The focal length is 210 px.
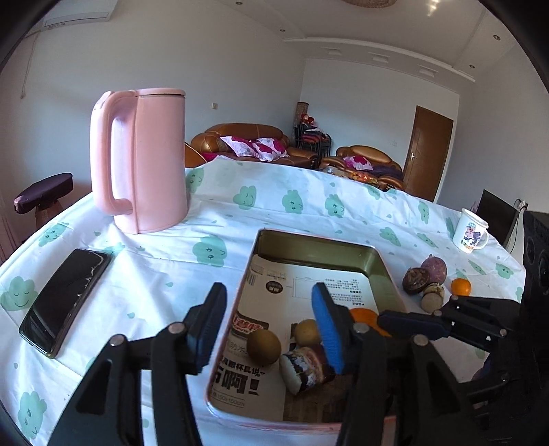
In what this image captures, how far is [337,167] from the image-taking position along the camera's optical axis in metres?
3.285

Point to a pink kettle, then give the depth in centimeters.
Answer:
[144,161], 24.1 centimeters

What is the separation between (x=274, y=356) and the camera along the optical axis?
137 mm

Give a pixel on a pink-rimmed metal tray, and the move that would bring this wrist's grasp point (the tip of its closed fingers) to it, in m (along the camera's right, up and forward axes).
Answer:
(384, 271), offset (0.130, -0.006, 0.077)

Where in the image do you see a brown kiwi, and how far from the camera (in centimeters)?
(264, 347), 13.7 centimeters

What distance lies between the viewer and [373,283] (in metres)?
0.231

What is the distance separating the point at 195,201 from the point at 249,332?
283mm

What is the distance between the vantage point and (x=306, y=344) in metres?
0.152

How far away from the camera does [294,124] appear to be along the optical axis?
4.240m

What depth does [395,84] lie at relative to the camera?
9.487 feet

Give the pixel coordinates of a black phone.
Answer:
(65, 302)

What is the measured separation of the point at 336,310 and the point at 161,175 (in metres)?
0.288

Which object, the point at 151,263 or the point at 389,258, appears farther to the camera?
the point at 389,258

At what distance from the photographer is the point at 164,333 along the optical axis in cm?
7.2

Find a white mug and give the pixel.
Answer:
(470, 230)

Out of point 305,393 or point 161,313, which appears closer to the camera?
point 305,393

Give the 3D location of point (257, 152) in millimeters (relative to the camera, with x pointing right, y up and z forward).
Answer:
(-139, 1073, 2576)

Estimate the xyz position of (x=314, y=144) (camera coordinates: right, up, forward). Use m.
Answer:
(0.912, 1.803, 3.839)

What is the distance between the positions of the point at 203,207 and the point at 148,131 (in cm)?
16.9

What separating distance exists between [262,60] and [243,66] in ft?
1.714

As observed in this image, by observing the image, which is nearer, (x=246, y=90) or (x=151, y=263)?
(x=151, y=263)

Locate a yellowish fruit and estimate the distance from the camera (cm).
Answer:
(307, 331), 15.7 cm

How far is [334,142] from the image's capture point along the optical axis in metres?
4.123
